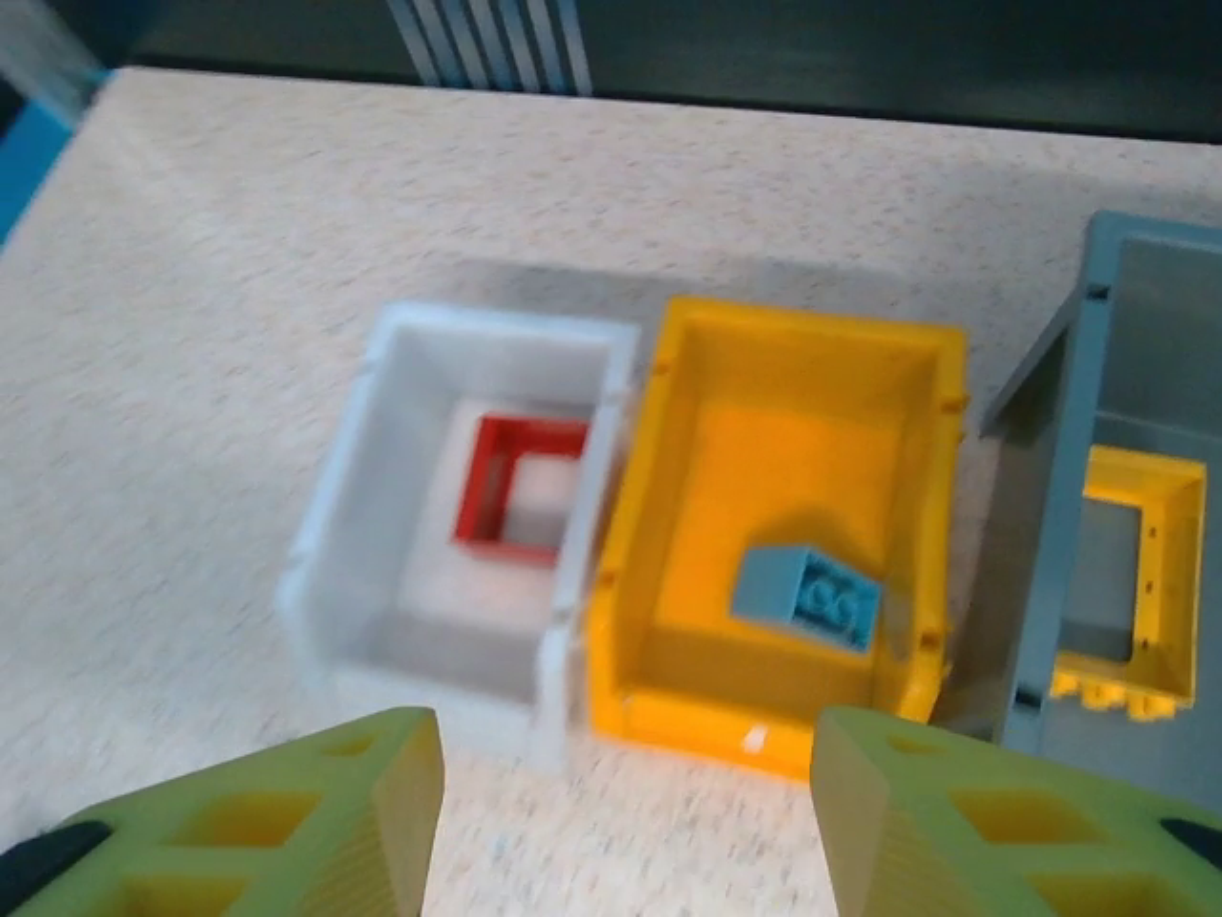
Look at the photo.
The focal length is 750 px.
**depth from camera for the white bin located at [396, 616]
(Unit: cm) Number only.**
36.4

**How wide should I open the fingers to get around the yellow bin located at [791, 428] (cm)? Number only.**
12.0

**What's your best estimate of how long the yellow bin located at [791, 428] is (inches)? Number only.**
7.0

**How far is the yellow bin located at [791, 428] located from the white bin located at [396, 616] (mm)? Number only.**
213

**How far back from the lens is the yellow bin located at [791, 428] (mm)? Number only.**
363

